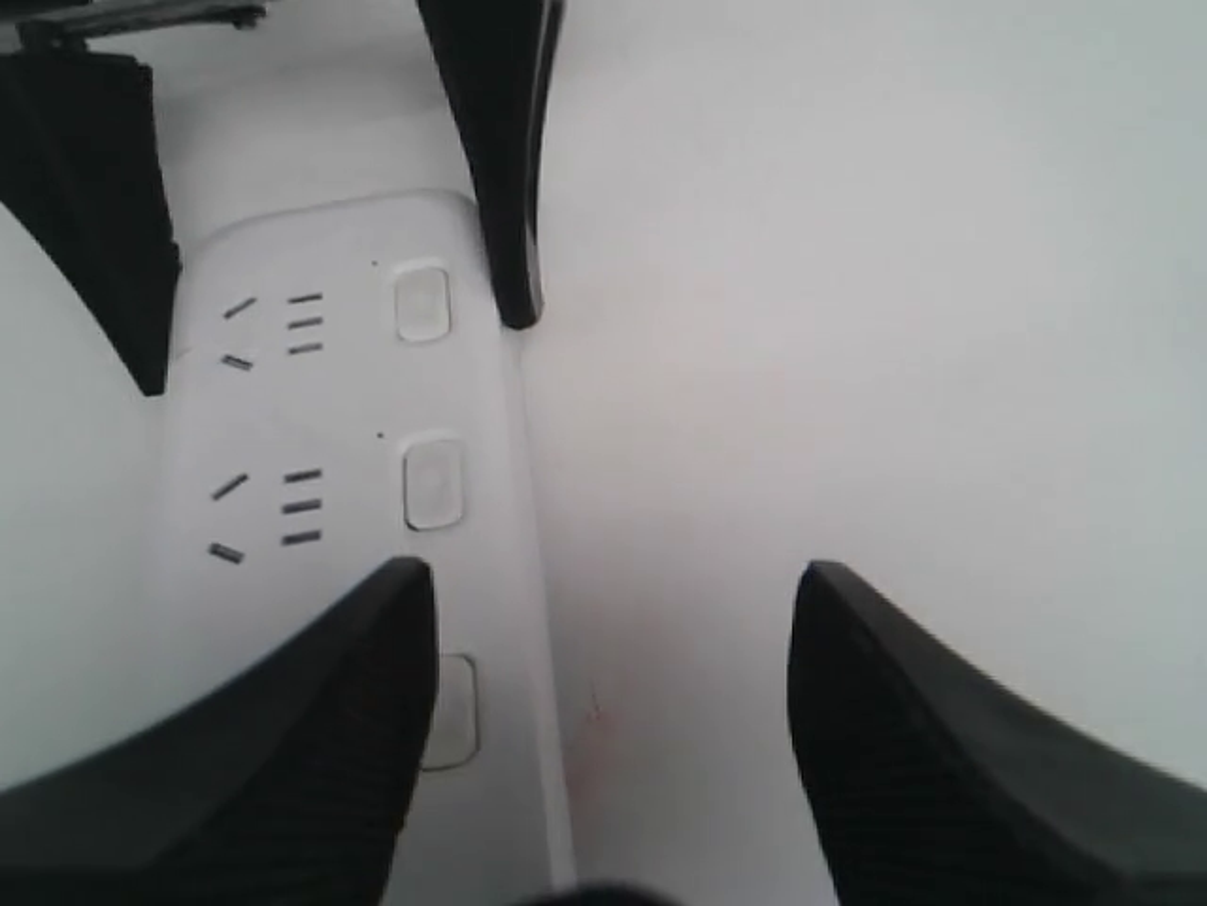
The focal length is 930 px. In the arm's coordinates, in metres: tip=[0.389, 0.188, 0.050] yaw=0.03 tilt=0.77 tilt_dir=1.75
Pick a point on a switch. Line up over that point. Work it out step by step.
Switch: pixel (421, 291)
Where the gripper would land: (651, 719)
Error right in the picture ≈ -0.046 m
Error up in the picture ≈ 0.085 m
Picture right, in the arm's axes = (cos(yaw), sin(yaw)) = (cos(0.03), sin(0.03)) = (1.000, 0.030)
Picture up, in the arm's axes = (-sin(yaw), cos(yaw)) = (-0.030, 1.000)
Move = error right × picture right + error up × picture up = -0.046 × (1.000, 0.030) + 0.085 × (-0.030, 1.000) = (-0.049, 0.084) m
New position = tip + move = (0.389, 0.188) + (-0.049, 0.084) = (0.340, 0.272) m
Distance to move = √((-0.049)² + 0.084²) = 0.097 m
Lined up already (within 0.02 m)? 0.097 ≥ 0.02, so no
